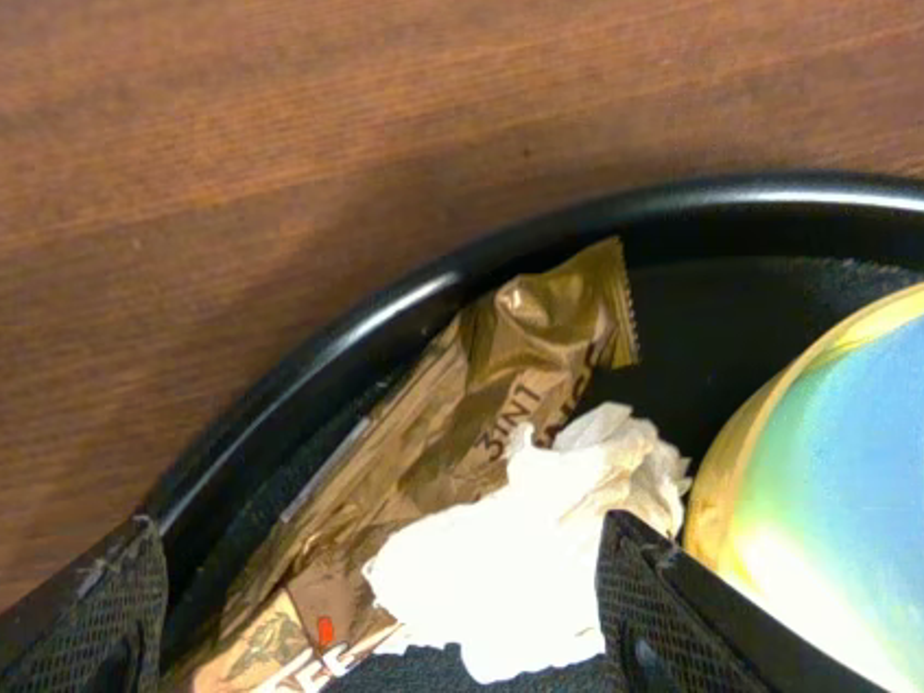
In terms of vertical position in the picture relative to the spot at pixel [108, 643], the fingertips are further up.
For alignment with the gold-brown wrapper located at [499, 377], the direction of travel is right.
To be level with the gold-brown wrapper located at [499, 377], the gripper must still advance 6 cm.
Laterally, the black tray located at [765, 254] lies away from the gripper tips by 10 cm right.
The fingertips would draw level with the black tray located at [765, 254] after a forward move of 10 cm.
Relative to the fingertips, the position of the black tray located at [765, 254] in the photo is higher.
